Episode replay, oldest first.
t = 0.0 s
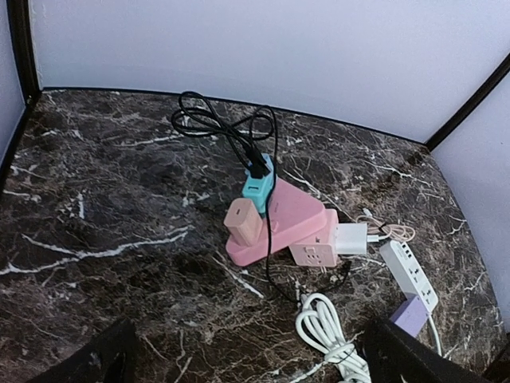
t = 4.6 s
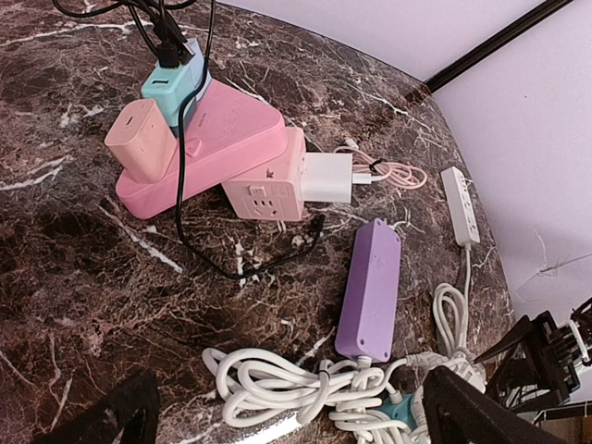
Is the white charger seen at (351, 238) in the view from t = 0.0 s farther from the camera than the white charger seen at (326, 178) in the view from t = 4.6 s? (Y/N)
Y

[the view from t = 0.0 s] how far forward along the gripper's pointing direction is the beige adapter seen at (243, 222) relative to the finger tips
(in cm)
19.9 cm

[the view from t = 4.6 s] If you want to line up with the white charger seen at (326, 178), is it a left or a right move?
right

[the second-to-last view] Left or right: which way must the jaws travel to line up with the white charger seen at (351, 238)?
right

